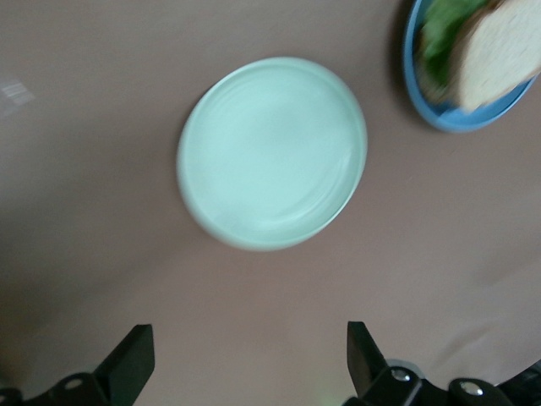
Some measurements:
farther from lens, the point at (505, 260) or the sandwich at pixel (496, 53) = the point at (505, 260)
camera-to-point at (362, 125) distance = 36.6 cm
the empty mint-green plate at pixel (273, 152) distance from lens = 35.6 cm
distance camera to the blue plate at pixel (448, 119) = 39.6 cm
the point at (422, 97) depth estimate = 37.3 cm
